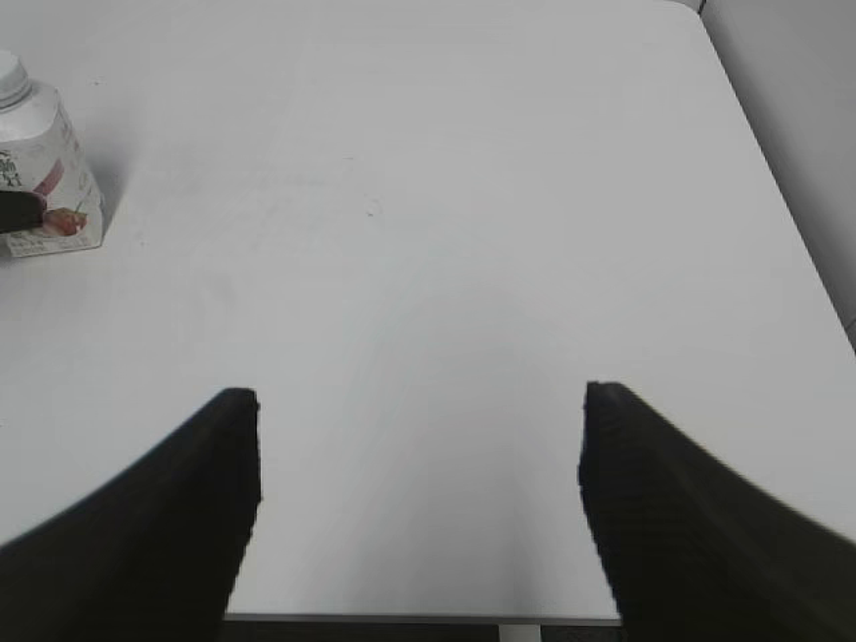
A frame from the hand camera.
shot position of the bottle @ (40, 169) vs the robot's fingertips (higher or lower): higher
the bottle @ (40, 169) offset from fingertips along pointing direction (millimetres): 309
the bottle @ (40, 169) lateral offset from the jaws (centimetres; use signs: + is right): -23.0
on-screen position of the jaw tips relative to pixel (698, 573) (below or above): above
